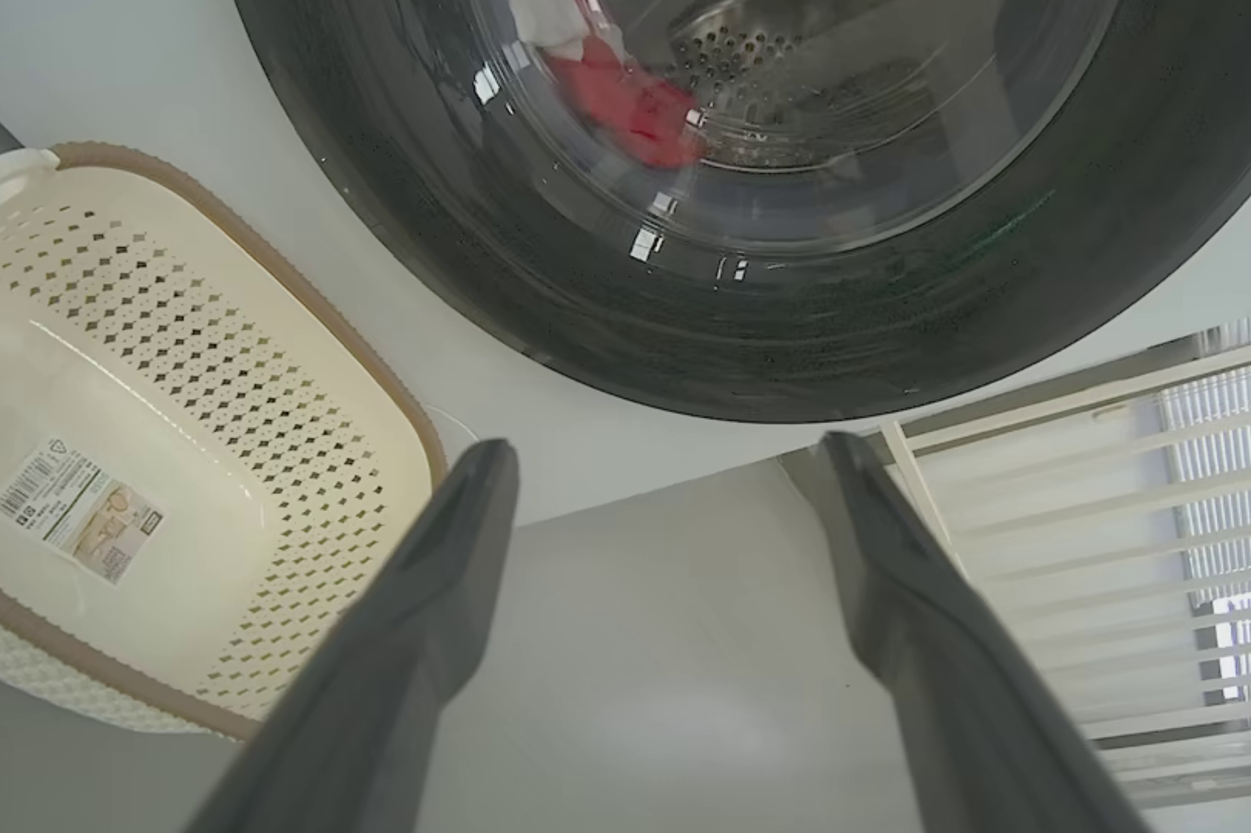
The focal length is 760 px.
Going straight from the pale warning label near (68, 503) to the washing machine near (768, 110) covers 44.7 cm.
Measured along its longest side, the pale warning label near (68, 503) is about 7.7 cm.
The range from the camera to the pale warning label near (68, 503) is 41.0 cm.
